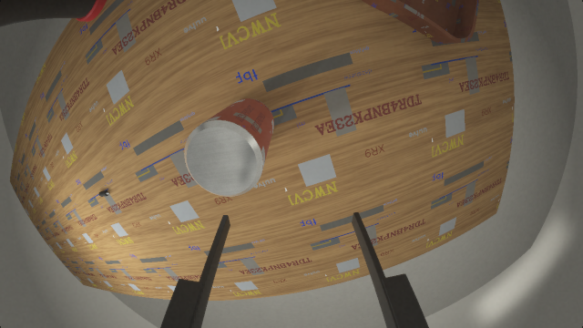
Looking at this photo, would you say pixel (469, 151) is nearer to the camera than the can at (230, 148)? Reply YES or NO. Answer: NO
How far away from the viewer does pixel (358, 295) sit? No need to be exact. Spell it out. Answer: one hundred ninety-four centimetres
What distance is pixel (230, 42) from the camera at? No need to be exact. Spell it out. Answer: twenty-two centimetres
